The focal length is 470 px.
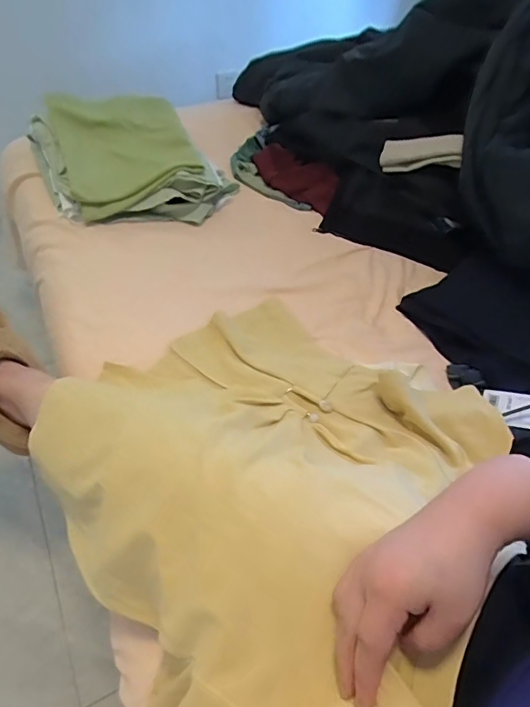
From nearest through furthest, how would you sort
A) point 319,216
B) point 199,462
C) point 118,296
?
point 199,462
point 118,296
point 319,216

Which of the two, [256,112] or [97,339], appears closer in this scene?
[97,339]

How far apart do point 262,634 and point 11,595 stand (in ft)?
2.582

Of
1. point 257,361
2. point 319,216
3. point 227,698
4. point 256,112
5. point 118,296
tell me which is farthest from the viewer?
point 256,112

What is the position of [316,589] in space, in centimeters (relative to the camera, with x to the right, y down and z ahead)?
(3.9, 17.9, 35.8)

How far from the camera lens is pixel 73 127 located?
0.980 m

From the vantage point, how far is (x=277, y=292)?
0.807 m

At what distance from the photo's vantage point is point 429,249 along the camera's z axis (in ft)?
2.878

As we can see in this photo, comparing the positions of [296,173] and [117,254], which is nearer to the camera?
[117,254]

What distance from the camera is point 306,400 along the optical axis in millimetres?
616

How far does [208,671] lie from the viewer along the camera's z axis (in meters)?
0.362

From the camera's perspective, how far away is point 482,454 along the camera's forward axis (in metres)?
0.608

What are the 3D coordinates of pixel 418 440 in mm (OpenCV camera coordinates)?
(193, 110, 593)

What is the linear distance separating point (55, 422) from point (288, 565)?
36.7 cm

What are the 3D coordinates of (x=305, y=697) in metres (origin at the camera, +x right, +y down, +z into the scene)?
(0.028, 0.239, 0.328)

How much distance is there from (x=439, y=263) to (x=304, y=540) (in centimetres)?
66.0

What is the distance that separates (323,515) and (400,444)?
0.712 ft

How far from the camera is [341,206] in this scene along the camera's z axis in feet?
3.077

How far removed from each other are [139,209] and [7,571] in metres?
0.768

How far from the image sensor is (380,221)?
917 mm

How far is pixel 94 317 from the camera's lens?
77.0cm

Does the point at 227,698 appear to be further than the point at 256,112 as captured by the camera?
No

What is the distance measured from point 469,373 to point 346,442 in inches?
10.03
